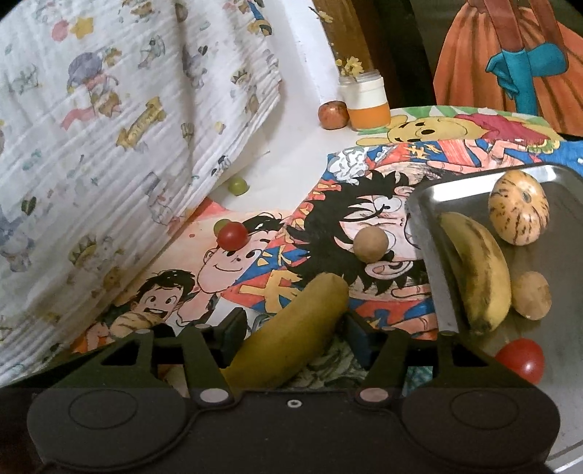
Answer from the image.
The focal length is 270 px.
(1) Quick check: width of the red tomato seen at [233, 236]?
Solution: Approximately 3.2 cm.
